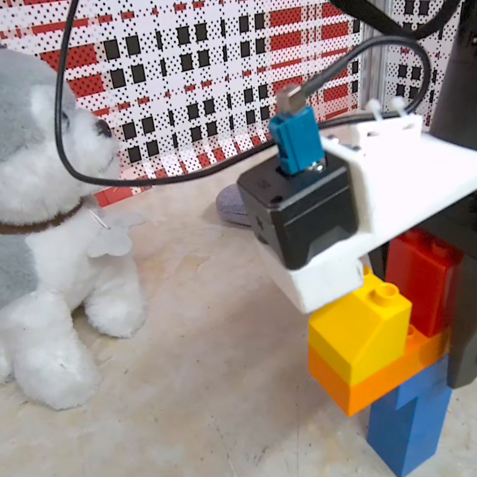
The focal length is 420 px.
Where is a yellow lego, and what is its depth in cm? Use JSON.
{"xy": [359, 328], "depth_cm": 17.7}
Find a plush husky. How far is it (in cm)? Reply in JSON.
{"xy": [35, 257], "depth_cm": 29.6}
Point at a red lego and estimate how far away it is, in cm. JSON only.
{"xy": [421, 263], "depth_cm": 19.1}
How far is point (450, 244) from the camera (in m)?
0.182
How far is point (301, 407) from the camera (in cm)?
31.1
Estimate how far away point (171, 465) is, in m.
0.281
